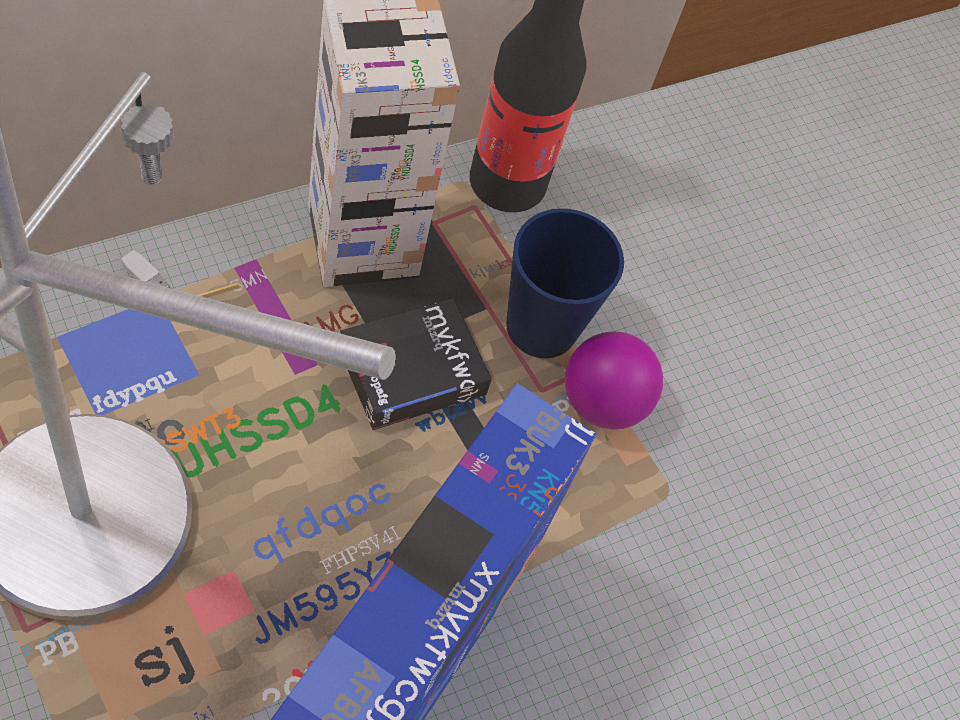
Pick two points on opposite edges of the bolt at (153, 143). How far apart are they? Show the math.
True span ≈ 2.1 cm
Opposite edges: (125, 145), (170, 142)
Span in pixels = √((170 − 125)² + (145 − 142)²) = 45 px
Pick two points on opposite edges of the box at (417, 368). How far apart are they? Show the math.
True span ≈ 7.1 cm
Opposite edges: (400, 313), (431, 411)
Span in pixels = √((431 − 400)² + (411 − 313)²) = 103 px
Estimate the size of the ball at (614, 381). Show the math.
True span ≈ 6.5 cm
Opposite edges: (614, 331), (614, 429)
Span in pixels = 429 − 331 = 98 px
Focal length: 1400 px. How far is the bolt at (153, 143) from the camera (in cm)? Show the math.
Depth = focal length × true span ÷ span in pixels = 1400 × 2.1 ÷ 45 = 65.3 cm
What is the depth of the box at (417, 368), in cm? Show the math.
Depth = focal length × true span ÷ span in pixels = 1400 × 7.1 ÷ 103 = 96.5 cm
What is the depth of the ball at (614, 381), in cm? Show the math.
Depth = focal length × true span ÷ span in pixels = 1400 × 6.5 ÷ 98 = 92.9 cm
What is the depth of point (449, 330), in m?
0.957
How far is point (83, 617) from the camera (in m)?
0.843
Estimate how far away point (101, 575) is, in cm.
85.1
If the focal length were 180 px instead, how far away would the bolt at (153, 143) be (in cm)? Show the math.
Depth = focal length × true span ÷ span in pixels = 180 × 2.1 ÷ 45 = 8.4 cm
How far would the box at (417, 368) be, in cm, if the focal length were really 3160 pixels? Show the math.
Depth = focal length × true span ÷ span in pixels = 3160 × 7.1 ÷ 103 = 217.8 cm
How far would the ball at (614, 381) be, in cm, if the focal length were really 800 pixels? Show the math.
Depth = focal length × true span ÷ span in pixels = 800 × 6.5 ÷ 98 = 53.1 cm
